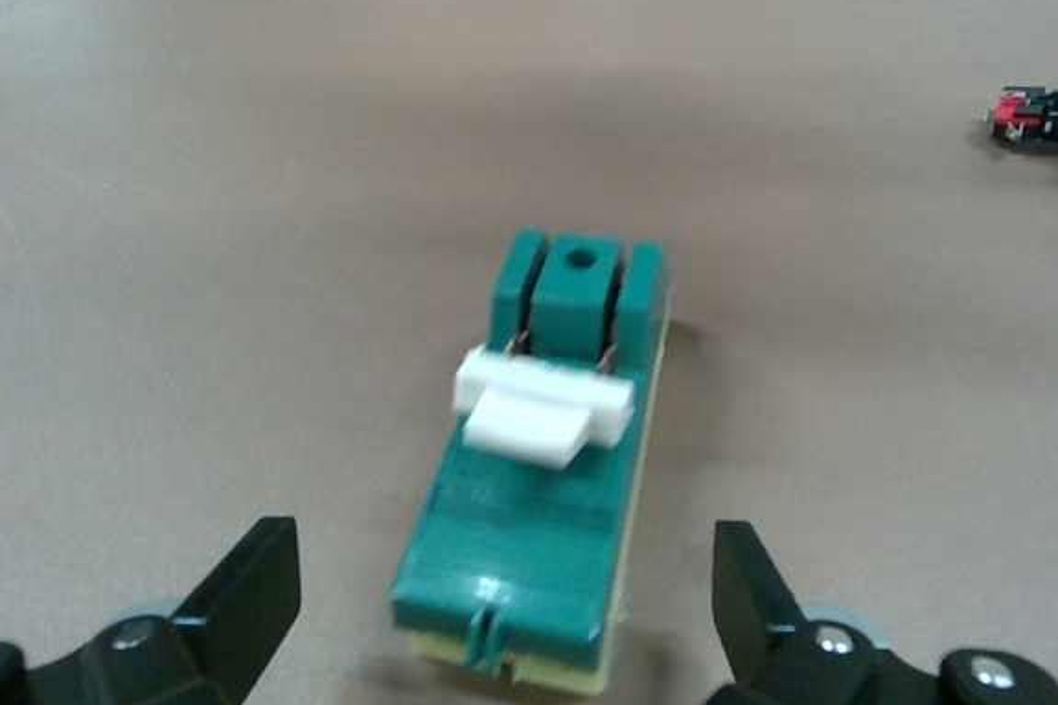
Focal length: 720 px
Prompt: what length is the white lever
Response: About 39 mm

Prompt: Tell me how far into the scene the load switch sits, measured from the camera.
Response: About 158 mm

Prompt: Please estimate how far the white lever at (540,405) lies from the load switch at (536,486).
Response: About 18 mm

